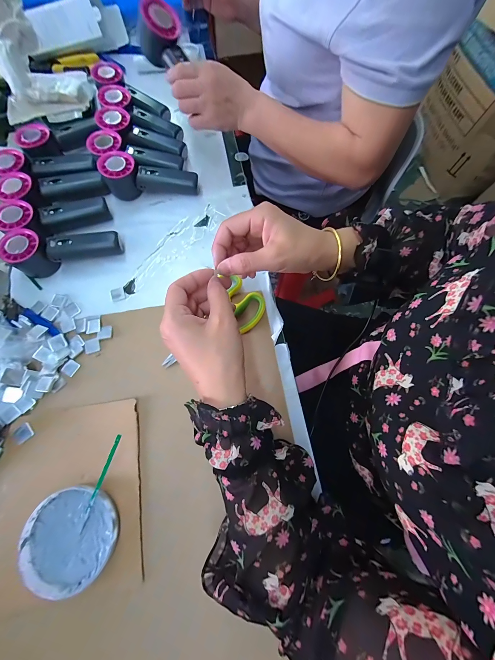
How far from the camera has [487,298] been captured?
0.18 metres

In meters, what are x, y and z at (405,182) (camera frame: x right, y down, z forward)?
(0.945, -0.884, 1.516)

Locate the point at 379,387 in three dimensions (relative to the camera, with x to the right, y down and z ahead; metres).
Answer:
(0.132, 0.057, 0.254)

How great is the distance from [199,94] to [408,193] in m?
1.40

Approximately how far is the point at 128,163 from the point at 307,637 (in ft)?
2.01

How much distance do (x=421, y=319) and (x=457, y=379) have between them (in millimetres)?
59

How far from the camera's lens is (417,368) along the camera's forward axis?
0.776ft

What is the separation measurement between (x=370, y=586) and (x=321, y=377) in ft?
0.93

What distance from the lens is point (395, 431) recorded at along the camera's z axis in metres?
0.22

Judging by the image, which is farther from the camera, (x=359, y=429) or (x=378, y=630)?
(x=359, y=429)

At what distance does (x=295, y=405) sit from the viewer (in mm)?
353

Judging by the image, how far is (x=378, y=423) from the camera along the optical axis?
9.26 inches

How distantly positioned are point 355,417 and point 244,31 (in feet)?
2.67

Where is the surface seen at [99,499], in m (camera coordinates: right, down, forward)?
(-0.173, 0.199, 0.296)

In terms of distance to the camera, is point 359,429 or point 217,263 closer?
point 217,263

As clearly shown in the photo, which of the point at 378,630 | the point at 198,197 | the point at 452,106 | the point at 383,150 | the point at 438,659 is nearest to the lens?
the point at 438,659

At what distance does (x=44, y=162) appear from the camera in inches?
17.31

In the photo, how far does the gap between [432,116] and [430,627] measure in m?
1.87

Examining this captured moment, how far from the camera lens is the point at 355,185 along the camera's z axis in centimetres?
42.5

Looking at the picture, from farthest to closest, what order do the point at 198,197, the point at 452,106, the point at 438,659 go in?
the point at 452,106, the point at 198,197, the point at 438,659

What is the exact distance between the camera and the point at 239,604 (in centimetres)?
20.9

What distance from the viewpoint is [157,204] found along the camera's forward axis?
0.46m

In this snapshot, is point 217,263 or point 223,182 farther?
point 223,182
